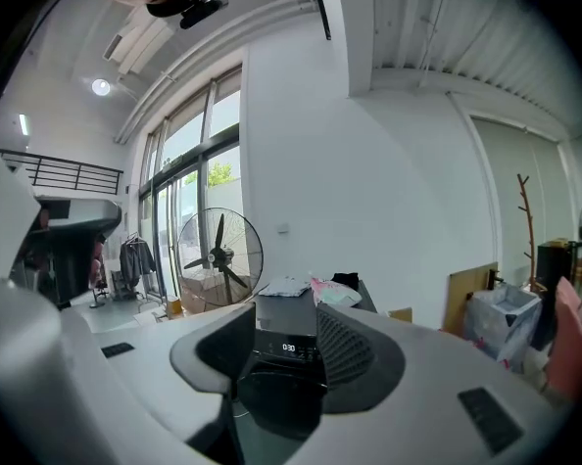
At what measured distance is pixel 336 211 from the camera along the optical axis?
50.95 inches

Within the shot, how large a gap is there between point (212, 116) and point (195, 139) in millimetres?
571

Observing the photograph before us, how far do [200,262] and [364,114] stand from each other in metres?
2.155

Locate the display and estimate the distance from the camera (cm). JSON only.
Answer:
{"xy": [289, 348], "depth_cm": 44.5}

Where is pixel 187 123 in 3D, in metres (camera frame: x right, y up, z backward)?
(-2.314, 2.495, -2.485)

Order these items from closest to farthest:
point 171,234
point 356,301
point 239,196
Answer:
point 356,301, point 239,196, point 171,234

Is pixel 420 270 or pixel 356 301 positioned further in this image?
pixel 420 270

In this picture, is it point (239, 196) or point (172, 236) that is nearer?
point (239, 196)

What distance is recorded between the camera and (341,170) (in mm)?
1273

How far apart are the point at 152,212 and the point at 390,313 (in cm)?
466.8

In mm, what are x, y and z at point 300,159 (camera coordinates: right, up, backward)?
(95, 723, -1373)

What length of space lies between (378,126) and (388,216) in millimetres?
890

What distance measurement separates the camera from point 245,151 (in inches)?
60.74

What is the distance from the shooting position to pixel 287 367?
44.3 centimetres

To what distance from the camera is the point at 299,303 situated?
70.3cm

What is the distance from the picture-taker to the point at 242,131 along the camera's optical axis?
5.116 ft

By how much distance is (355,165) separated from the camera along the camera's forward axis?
1.237 m

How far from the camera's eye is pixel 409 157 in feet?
3.595
